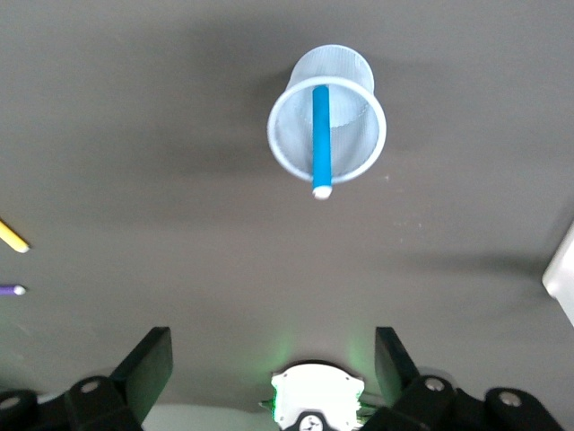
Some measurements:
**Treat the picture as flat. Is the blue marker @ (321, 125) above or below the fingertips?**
Above.

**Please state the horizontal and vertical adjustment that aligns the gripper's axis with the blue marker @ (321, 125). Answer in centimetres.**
3.9 cm to the right / 12.0 cm up.

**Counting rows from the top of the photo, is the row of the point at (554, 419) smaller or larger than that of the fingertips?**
Larger.

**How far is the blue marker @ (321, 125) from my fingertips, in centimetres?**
18.8 cm.

